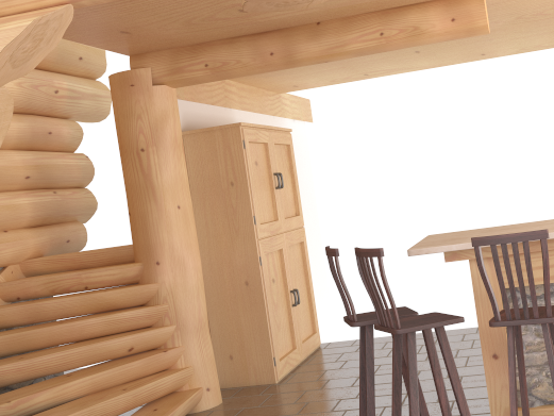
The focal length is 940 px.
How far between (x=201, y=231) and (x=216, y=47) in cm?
184

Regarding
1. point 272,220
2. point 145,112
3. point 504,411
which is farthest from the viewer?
point 272,220

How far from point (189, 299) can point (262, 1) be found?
13.4ft

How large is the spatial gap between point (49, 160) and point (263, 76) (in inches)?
109

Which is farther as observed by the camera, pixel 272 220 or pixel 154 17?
pixel 272 220

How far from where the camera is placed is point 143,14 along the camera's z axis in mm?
6429

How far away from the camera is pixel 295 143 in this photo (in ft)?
42.4

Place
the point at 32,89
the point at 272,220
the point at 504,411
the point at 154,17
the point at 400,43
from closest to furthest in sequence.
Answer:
the point at 504,411 < the point at 154,17 < the point at 400,43 < the point at 32,89 < the point at 272,220

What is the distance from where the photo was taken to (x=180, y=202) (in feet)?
26.5

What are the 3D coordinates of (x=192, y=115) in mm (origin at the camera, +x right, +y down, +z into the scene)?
(-813, -899, 9178)

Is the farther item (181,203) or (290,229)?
(290,229)

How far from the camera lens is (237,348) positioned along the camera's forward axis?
8734mm

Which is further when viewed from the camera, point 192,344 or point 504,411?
point 192,344

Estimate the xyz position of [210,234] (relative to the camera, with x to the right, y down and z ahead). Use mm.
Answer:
(-616, 244, 8748)

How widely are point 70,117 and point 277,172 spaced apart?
6.99 ft

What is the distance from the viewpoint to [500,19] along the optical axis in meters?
8.73

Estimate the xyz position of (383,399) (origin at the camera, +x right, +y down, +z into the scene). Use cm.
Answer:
(83, 149, 737)

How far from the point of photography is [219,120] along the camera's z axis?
993cm

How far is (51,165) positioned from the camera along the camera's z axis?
28.8 ft

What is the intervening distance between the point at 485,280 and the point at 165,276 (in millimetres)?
3586

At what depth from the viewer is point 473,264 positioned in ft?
18.6

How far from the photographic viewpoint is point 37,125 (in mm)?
8706

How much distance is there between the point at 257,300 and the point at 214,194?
3.46 feet
